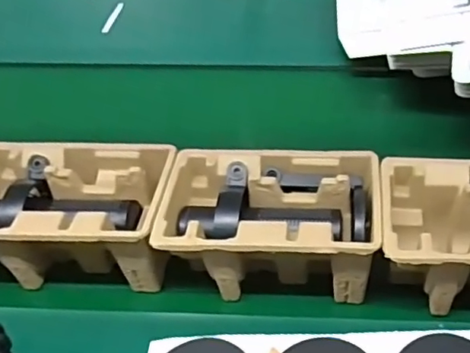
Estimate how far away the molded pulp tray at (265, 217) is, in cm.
61.7
